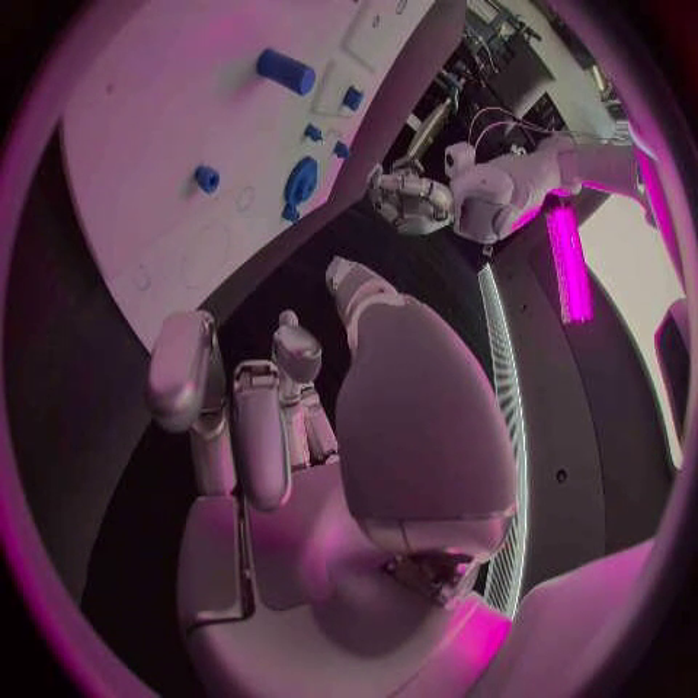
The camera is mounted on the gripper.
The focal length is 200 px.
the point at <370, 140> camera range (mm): 367
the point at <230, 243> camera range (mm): 193
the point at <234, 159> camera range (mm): 120
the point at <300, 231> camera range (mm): 404
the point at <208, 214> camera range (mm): 133
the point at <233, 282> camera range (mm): 272
